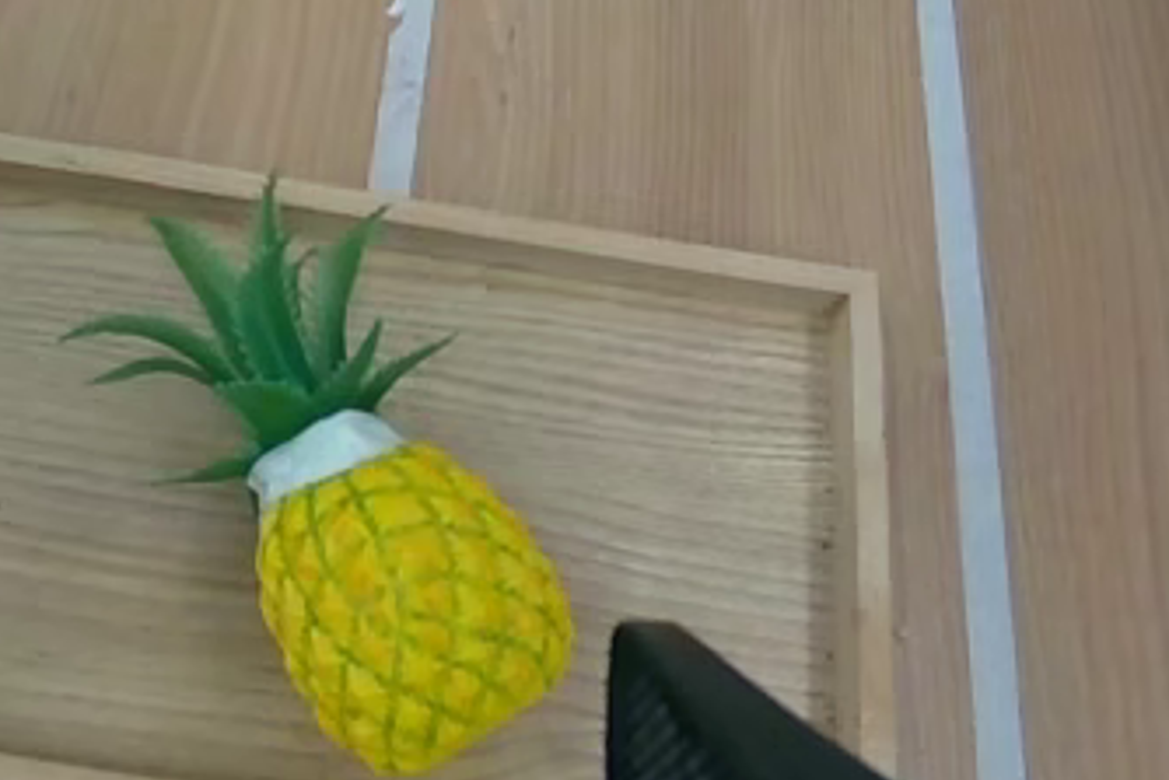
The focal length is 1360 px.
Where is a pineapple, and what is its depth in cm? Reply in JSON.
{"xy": [411, 596], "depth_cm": 26.6}
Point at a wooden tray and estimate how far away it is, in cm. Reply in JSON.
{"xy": [43, 606], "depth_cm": 31.5}
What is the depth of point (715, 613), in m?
0.327
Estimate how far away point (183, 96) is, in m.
0.391
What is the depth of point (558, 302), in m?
0.360
